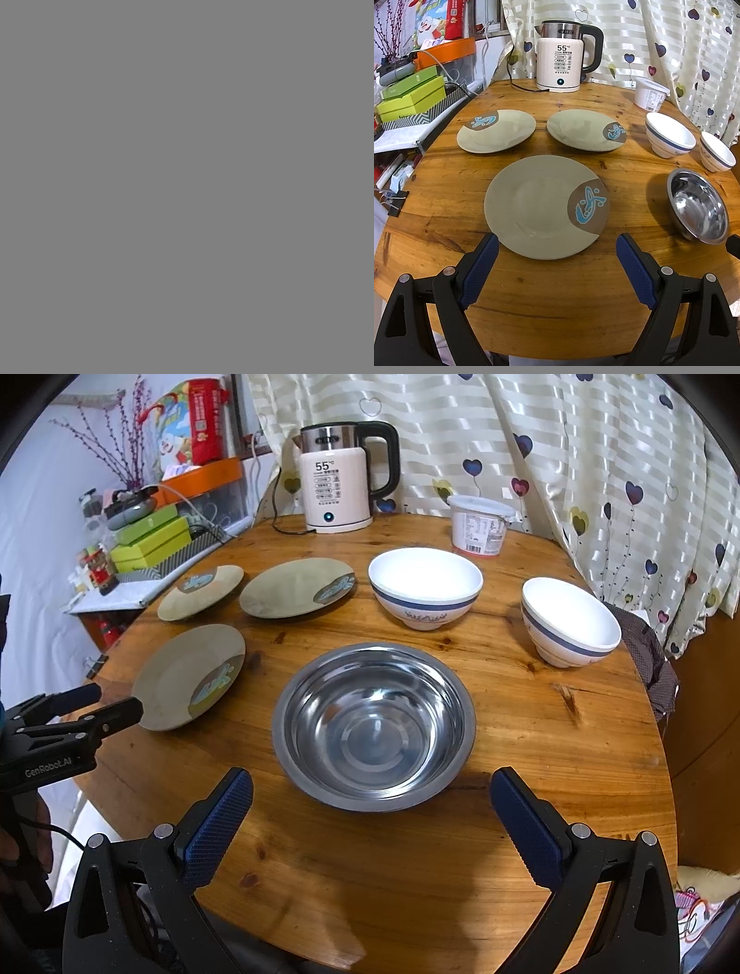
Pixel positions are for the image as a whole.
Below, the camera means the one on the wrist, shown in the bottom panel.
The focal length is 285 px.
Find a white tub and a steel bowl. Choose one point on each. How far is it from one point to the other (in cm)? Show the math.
White tub: pixel (481, 524), depth: about 36.5 cm
Steel bowl: pixel (375, 725), depth: about 21.1 cm
Difference across the image: about 32.9 cm
Depth difference = 36.5 - 21.1 = 15.4 cm
Total distance = sqrt(difference across the image^2 + depth difference^2) = sqrt(32.9^2 + 15.4^2) = 36.3 cm
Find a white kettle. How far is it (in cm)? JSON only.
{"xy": [338, 481], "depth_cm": 42.3}
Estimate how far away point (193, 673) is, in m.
0.26
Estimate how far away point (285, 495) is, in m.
0.65
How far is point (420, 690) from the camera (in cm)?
20.7
